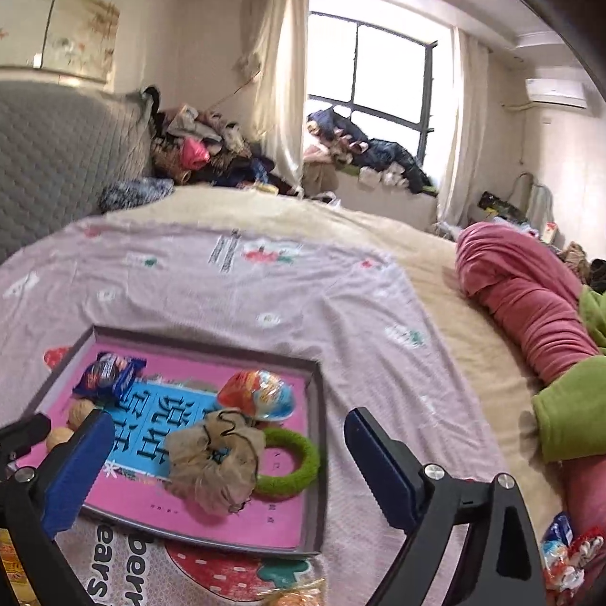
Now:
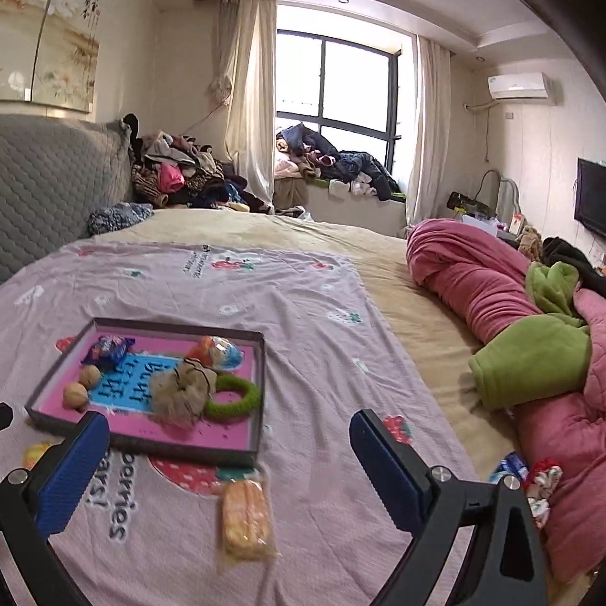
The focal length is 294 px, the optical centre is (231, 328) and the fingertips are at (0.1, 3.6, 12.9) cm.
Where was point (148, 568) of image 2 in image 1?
out of view
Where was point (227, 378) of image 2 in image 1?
[275, 432]
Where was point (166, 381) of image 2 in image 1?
[191, 443]
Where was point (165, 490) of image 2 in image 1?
[189, 595]
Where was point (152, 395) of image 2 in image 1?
[171, 458]
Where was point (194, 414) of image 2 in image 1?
[235, 505]
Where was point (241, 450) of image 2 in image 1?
[294, 549]
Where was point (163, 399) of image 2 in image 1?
[188, 470]
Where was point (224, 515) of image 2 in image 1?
out of view
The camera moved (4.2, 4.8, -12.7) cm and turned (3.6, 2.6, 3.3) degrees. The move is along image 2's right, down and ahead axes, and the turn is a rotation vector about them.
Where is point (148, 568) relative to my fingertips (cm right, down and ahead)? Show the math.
Match in image 1: out of view, so can't triangulate
Depth ≈ 18.2 cm
Right of the camera ≈ -7.2 cm
Down from the camera ≈ 20.8 cm
Offset = (right, down, depth) − fingertips = (-7.2, 20.8, 18.2) − (0.1, 3.6, 12.9) = (-7.3, 17.2, 5.3) cm
Is that point where the fingertips would close? no
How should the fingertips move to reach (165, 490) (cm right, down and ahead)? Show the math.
Match in image 1: (189, 595)
Lens distortion: too large to triangulate
Depth ≈ 26.4 cm
Right of the camera ≈ -6.8 cm
Down from the camera ≈ 16.8 cm
Offset = (right, down, depth) − fingertips = (-6.8, 16.8, 26.4) − (0.1, 3.6, 12.9) = (-6.9, 13.2, 13.5) cm
Is that point where the fingertips would close? no
